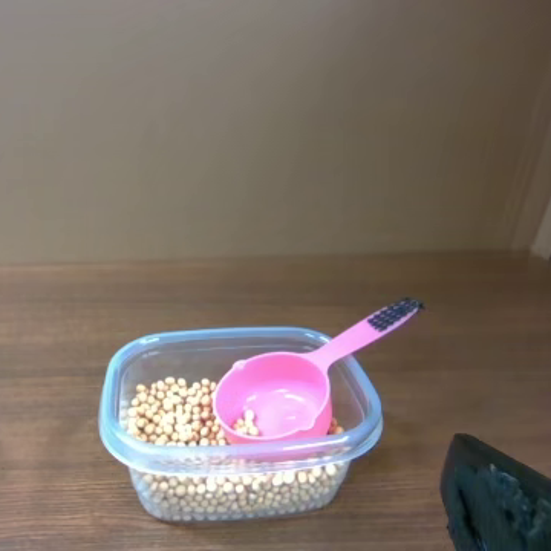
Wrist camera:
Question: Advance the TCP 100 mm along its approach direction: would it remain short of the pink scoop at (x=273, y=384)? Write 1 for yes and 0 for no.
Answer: 1

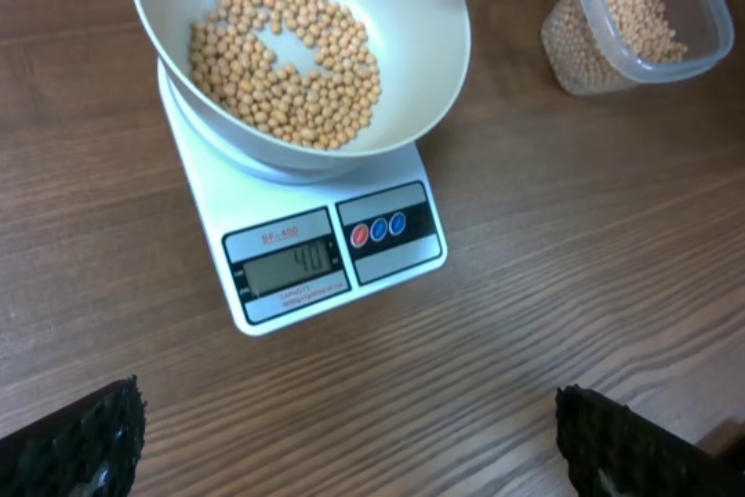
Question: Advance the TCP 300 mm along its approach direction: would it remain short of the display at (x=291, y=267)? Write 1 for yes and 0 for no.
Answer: 0

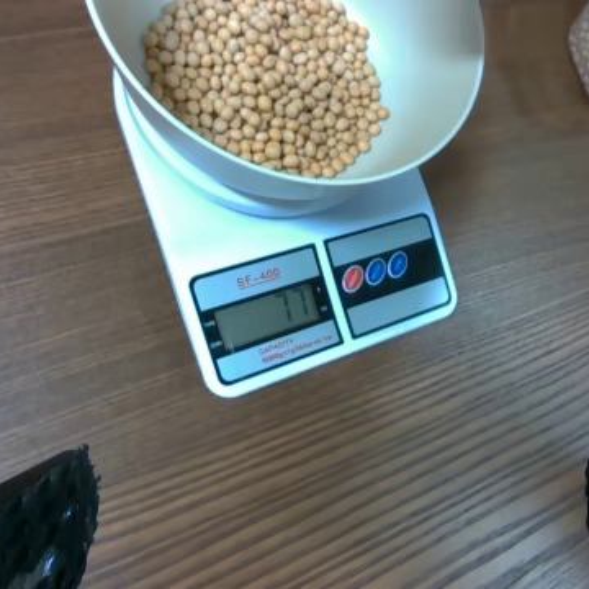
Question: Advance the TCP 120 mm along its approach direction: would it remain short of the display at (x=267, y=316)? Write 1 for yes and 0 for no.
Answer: 1

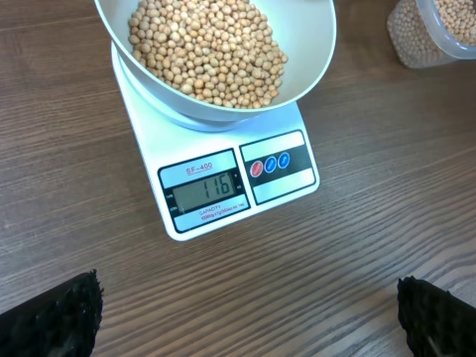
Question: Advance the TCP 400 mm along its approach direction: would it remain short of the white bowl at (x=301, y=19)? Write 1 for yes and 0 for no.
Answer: 0

